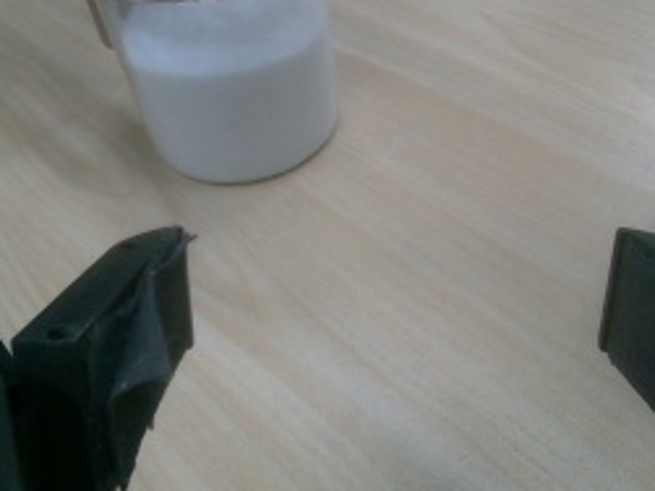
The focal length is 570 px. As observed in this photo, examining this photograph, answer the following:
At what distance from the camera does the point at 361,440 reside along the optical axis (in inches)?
6.05

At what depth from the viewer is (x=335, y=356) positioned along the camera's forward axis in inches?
6.74

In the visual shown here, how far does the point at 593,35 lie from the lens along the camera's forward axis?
0.27 metres

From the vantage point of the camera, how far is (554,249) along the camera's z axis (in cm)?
18.8

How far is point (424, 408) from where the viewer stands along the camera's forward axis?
0.515 ft

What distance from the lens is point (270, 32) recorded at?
18.3 cm

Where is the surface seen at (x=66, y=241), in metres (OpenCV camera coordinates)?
(-0.098, -0.002, 0.215)

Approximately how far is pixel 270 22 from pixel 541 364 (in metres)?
0.13

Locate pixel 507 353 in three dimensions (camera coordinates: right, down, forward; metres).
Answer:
(0.053, 0.031, 0.165)

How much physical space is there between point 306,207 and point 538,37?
156 mm

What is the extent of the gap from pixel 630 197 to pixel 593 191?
0.041 ft

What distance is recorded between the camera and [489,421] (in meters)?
0.15

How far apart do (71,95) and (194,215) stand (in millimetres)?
117

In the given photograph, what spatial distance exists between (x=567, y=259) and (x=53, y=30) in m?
0.30

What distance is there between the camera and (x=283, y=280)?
192 mm

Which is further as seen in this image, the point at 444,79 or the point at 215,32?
the point at 444,79

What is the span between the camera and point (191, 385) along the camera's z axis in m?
0.17

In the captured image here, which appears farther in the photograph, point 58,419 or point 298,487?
point 298,487

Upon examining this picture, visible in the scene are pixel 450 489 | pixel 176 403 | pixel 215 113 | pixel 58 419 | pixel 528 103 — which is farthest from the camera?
pixel 528 103

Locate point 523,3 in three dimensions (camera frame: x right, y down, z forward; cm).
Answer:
(10.6, -13.0, 29.6)

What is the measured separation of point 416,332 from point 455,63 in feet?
0.49

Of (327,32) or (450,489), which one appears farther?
(327,32)

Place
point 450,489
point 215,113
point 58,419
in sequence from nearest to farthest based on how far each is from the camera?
point 58,419, point 450,489, point 215,113
